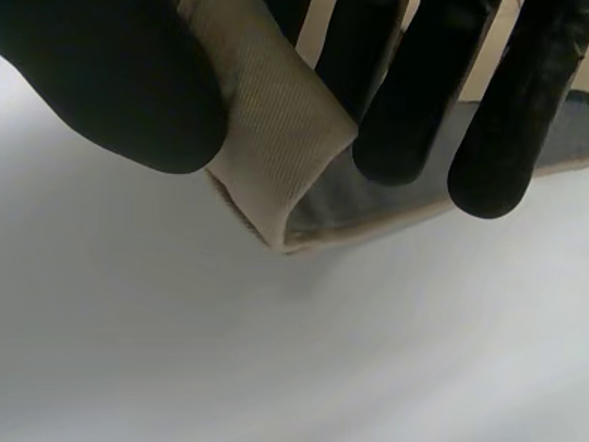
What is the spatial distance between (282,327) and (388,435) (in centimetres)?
5.6

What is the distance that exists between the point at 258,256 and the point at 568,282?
14.4 centimetres

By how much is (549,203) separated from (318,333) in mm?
127

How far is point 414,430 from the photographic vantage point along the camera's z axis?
216mm

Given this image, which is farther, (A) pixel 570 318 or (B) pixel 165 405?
(A) pixel 570 318

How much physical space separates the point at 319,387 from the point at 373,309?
1.35 inches

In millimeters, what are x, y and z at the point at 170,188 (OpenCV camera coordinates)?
(-41, -11, 195)

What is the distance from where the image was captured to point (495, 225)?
247 mm

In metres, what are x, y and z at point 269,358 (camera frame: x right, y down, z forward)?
(-0.008, 0.046, 0.200)

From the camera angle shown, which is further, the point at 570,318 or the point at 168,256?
the point at 570,318

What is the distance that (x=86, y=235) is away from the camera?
18.4 cm

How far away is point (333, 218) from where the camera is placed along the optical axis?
0.214 metres

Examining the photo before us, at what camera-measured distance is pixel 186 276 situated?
0.194 meters

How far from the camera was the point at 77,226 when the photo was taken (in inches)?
7.23

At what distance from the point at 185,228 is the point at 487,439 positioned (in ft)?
0.461

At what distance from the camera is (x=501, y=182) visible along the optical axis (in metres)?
0.111

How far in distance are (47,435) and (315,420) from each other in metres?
0.084

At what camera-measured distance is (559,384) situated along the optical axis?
24.5 centimetres

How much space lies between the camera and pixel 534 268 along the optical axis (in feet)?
0.822

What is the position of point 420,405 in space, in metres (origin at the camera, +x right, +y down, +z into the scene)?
(0.046, 0.068, 0.218)
